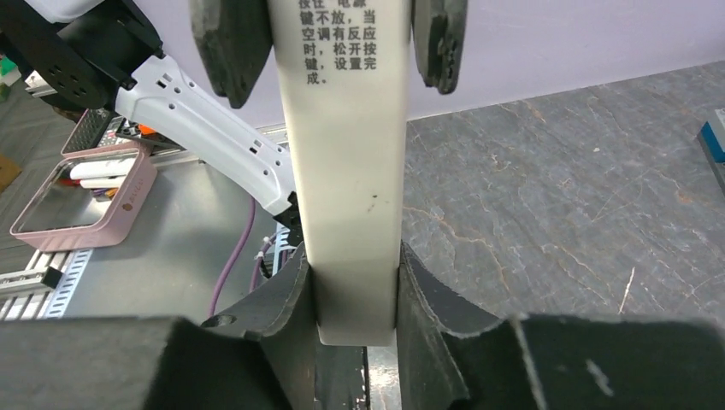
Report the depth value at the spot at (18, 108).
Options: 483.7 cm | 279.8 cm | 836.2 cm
279.8 cm
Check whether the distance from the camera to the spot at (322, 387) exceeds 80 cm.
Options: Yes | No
No
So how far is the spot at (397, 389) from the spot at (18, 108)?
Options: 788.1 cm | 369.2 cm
369.2 cm
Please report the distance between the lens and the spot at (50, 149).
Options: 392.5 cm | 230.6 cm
230.6 cm
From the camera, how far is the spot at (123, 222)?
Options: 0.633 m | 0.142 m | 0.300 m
0.633 m
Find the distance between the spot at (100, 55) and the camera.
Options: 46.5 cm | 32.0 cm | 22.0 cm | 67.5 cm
32.0 cm
